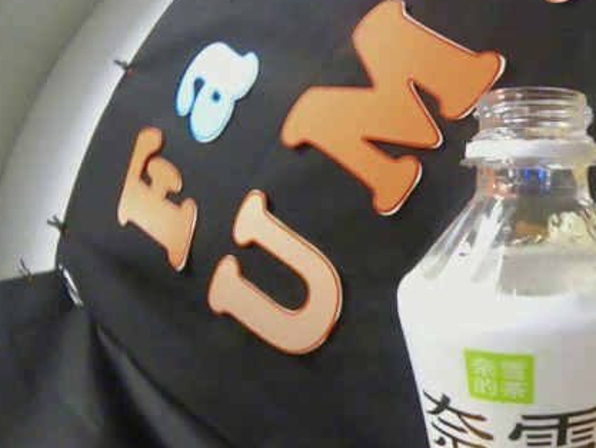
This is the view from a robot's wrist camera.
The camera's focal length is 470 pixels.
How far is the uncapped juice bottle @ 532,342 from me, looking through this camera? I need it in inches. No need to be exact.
3in.
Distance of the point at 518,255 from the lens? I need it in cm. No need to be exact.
8cm.
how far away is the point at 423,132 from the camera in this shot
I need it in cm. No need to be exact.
73cm.
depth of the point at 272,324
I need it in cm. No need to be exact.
92cm.
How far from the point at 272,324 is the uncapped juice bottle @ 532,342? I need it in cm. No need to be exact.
88cm.
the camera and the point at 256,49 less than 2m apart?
Yes.
